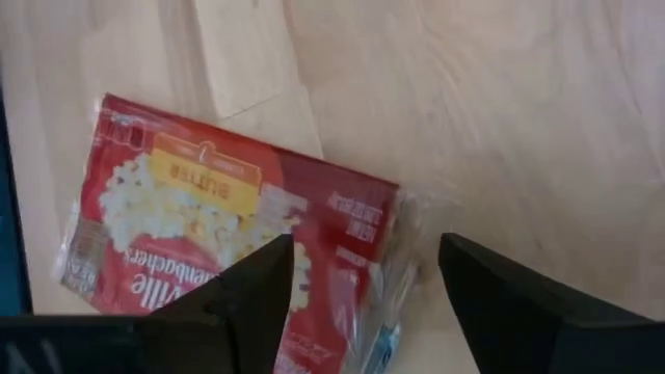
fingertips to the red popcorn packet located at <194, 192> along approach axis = 3.9 centimetres
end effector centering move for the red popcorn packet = left 7.1 centimetres, then up 0.4 centimetres
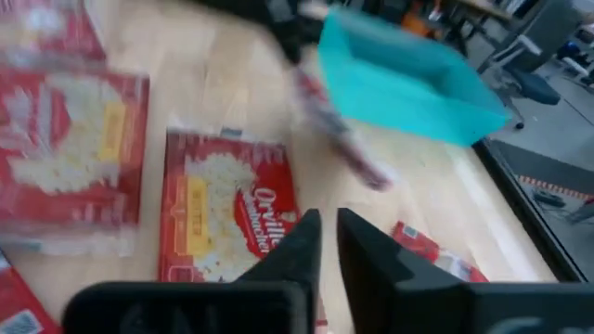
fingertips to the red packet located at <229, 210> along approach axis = 9.8 centimetres
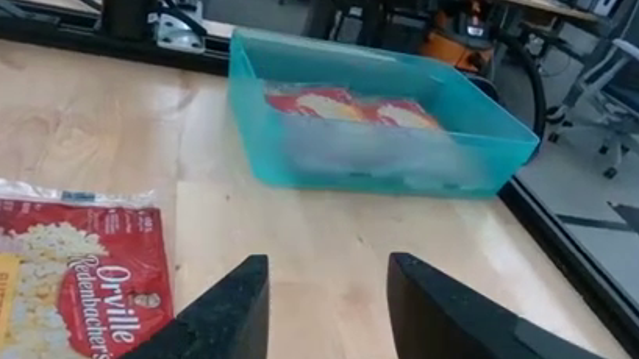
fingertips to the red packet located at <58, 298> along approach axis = 11.5 centimetres
